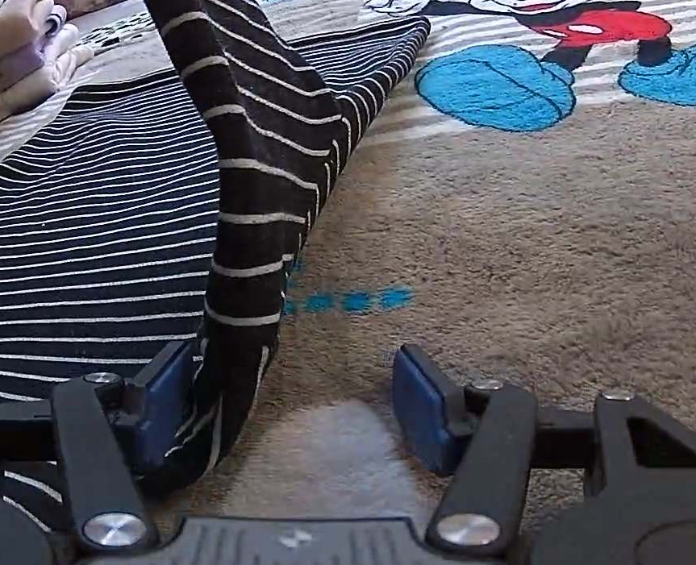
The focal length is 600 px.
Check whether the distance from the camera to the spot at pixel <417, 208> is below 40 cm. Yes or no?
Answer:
yes
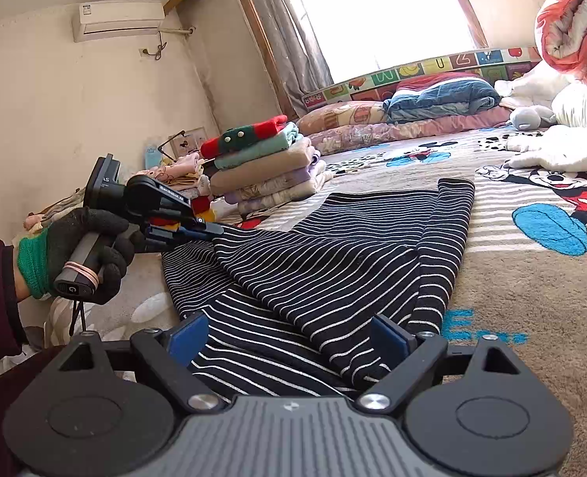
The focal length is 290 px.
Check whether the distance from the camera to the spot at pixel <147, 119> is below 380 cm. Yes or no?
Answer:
yes
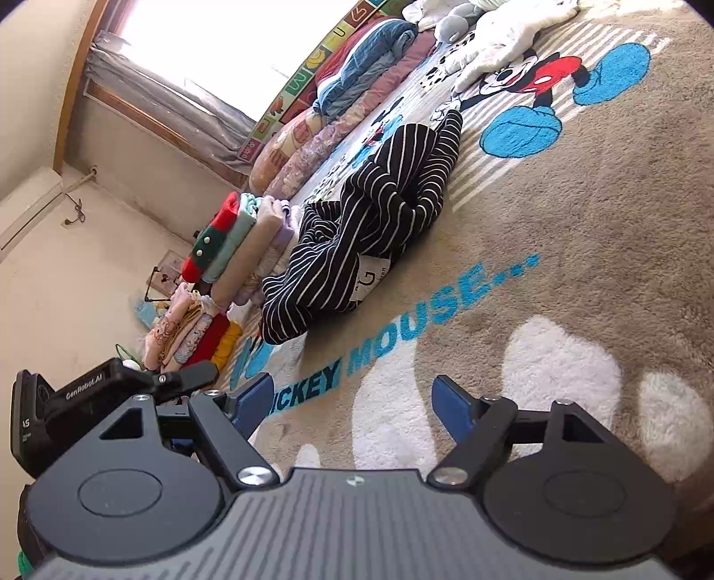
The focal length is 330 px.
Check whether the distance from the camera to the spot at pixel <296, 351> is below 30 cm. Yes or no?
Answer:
no
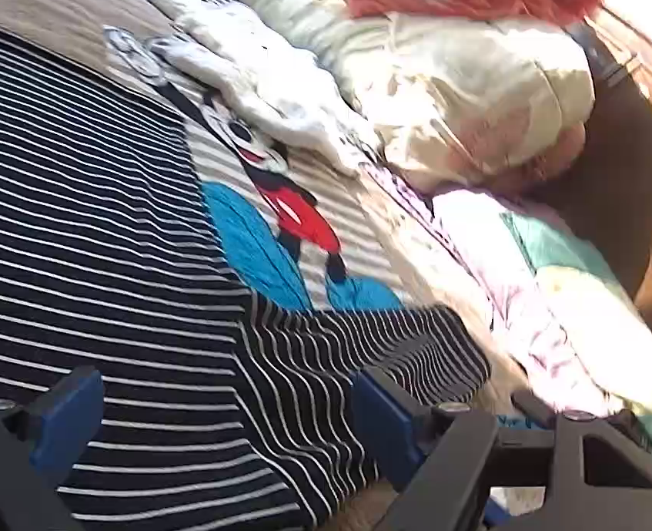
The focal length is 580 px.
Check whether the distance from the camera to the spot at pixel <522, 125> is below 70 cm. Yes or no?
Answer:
no
